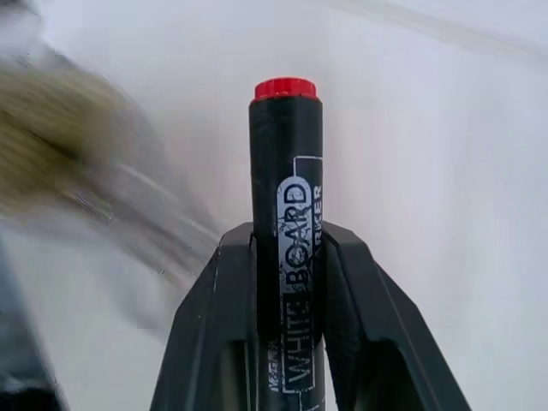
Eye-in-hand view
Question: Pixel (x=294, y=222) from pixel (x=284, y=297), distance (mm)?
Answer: 18

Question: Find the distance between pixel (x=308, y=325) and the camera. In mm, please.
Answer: 80

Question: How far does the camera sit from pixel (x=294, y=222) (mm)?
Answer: 79

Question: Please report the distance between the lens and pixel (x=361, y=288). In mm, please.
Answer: 65

